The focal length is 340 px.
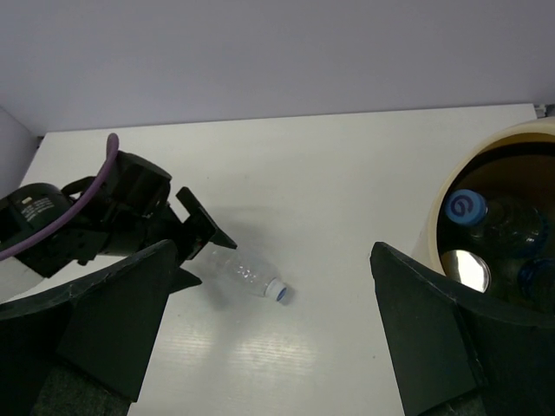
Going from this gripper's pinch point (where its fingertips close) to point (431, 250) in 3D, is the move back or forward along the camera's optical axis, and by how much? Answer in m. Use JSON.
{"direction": "forward", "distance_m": 0.136}

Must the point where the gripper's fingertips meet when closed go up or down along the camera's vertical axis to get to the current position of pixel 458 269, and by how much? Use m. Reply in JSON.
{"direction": "down", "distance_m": 0.046}

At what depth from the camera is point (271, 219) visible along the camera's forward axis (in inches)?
24.14

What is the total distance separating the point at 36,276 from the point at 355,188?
0.469 m

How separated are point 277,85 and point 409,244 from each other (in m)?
0.370

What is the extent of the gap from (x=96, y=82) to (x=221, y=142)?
27.9cm

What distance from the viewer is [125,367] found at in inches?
4.13

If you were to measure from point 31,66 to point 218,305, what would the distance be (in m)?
0.606

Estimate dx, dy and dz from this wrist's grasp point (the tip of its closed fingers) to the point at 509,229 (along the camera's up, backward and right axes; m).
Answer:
(-0.003, -0.171, 0.219)

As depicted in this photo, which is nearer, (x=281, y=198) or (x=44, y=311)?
(x=44, y=311)

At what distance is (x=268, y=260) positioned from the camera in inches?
22.88

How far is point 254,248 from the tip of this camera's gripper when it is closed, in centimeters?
45.3

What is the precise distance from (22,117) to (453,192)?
0.971m

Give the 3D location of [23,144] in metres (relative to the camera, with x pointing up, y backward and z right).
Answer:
(0.157, -0.862, -0.670)

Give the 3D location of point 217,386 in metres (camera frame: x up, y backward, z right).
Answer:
(-0.273, -0.511, -0.103)

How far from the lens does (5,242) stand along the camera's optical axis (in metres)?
0.291

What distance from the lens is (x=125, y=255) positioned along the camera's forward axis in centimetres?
39.8

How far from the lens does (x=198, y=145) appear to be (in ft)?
2.385

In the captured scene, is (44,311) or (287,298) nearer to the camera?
(44,311)

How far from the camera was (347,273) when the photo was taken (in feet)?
1.781

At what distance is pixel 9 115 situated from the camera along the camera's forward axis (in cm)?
82.6

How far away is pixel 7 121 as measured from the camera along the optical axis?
82.5cm

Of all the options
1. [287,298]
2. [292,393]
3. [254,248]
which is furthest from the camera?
[254,248]

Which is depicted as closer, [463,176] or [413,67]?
[463,176]

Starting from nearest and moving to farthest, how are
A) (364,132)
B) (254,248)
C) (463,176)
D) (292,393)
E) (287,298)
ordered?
1. (463,176)
2. (292,393)
3. (287,298)
4. (254,248)
5. (364,132)

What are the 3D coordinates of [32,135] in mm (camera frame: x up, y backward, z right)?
(183, -882, -662)

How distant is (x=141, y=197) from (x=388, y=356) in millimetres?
392
